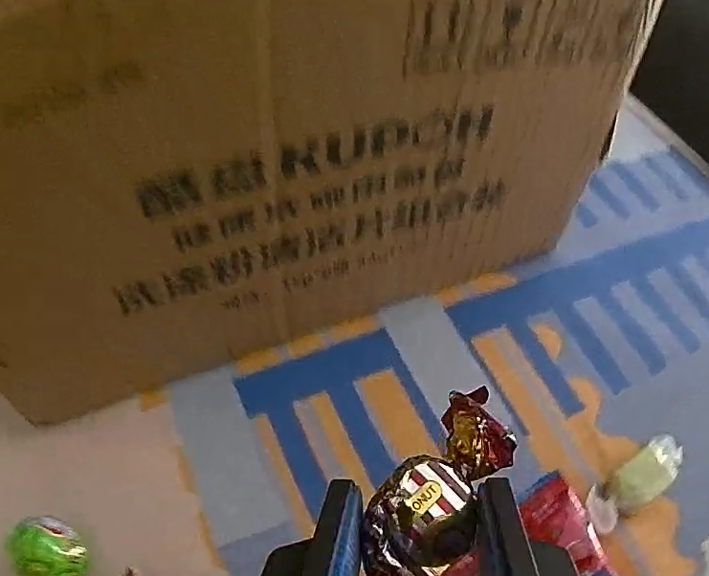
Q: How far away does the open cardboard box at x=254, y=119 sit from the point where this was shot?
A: Somewhere near 13.6 centimeters.
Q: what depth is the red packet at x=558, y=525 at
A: It's about 16.2 centimeters away.
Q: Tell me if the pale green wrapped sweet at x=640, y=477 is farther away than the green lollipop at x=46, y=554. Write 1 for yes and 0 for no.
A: 1
